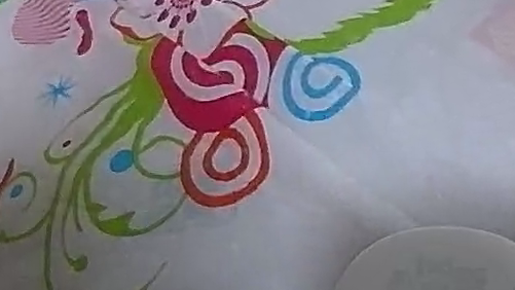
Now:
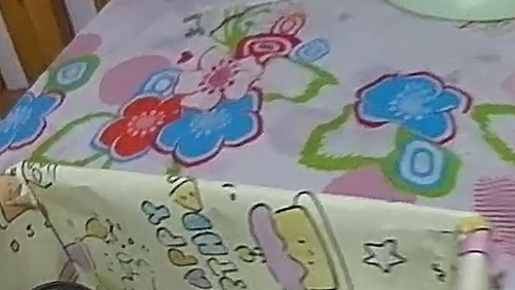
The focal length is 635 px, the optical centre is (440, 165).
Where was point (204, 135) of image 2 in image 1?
out of view
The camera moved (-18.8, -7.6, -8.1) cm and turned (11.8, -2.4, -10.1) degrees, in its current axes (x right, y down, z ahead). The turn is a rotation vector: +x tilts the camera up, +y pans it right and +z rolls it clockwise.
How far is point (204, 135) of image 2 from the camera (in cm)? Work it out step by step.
Same point in image 1: out of view, so can't triangulate
Estimated depth: about 38.8 cm
